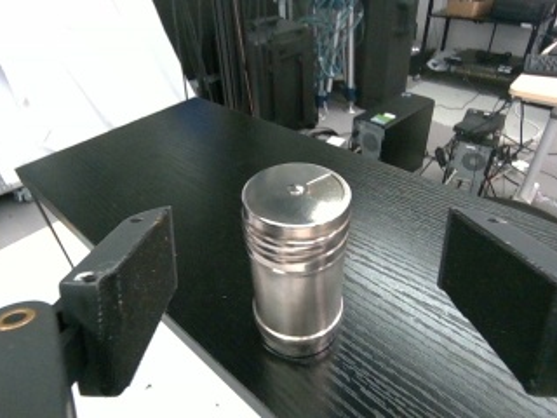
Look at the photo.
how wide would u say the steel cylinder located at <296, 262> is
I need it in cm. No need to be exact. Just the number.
4
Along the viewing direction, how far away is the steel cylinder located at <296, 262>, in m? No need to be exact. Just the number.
0.14
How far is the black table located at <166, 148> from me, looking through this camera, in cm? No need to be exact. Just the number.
34
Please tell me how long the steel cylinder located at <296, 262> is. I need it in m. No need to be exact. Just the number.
0.09
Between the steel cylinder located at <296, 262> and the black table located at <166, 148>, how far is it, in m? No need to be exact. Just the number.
0.24
